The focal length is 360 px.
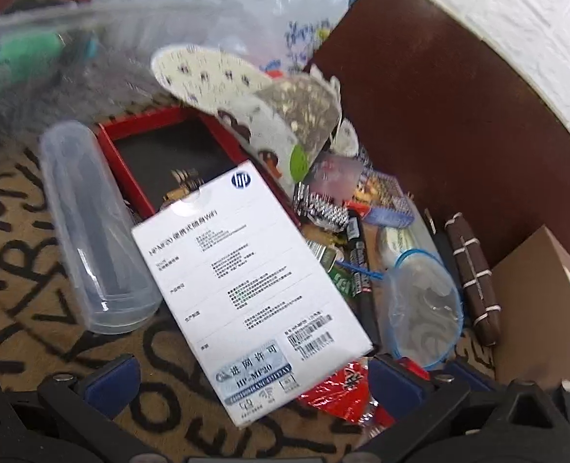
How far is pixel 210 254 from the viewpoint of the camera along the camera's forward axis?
0.175m

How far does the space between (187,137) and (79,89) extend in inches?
4.00

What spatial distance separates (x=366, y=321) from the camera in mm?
212

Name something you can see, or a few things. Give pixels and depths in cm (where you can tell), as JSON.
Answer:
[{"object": "blue-rimmed clear lid", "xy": [425, 305]}, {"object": "white HP box", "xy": [255, 289], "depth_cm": 16.9}, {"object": "clear plastic tube case", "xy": [93, 232]}, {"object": "red snack packet", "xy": [338, 389], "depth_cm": 19.1}, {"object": "black marker", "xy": [359, 279], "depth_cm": 23.9}, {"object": "red tray", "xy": [161, 154], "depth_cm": 26.1}]

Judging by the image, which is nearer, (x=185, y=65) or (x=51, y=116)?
(x=51, y=116)

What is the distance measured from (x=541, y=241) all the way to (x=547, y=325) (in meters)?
0.112

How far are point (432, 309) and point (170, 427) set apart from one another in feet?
0.712

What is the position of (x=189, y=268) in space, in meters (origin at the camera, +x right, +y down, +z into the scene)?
(-0.047, 0.018, 0.173)

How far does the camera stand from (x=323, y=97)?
11.30 inches

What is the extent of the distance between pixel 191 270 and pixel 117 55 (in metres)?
0.206

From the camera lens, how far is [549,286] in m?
0.306

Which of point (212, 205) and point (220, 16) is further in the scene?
point (220, 16)

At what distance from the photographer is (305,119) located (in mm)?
268

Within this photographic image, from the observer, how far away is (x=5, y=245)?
16.1cm

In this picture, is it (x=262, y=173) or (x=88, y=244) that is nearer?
(x=88, y=244)

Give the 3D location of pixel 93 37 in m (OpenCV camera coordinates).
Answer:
(-0.126, -0.139, 0.198)

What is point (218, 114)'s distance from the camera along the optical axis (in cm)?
23.9

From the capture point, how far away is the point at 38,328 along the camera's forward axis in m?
0.144
